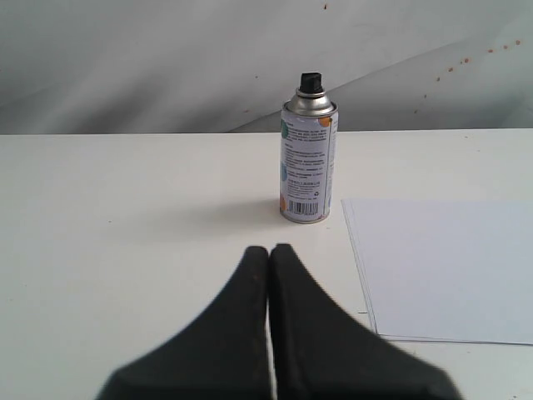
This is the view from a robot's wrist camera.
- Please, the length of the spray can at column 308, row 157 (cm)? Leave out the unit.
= 16.6
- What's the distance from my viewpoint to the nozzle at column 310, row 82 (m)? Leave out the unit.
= 0.417
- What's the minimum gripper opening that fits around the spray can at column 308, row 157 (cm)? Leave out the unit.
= 5.8
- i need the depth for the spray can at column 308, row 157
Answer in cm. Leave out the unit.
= 43.7
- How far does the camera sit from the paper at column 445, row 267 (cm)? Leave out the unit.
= 40.1
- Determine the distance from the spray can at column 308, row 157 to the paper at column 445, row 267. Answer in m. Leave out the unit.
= 0.172
